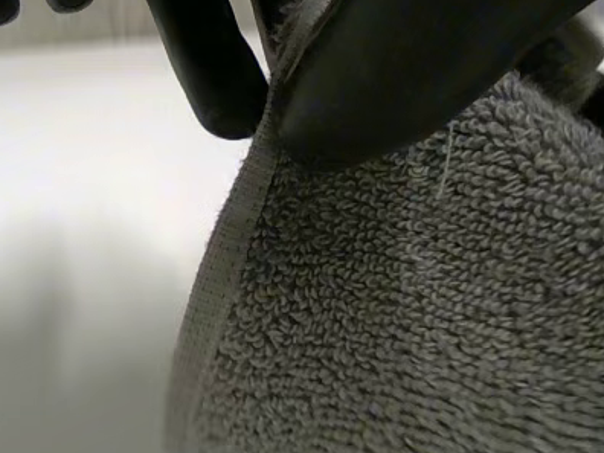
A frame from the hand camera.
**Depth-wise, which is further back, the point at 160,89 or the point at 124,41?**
point at 124,41

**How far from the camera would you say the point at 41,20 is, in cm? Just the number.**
62.0

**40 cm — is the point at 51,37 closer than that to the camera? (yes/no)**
No.

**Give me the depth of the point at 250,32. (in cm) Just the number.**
72.2

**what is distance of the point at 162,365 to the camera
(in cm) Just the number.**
30.8

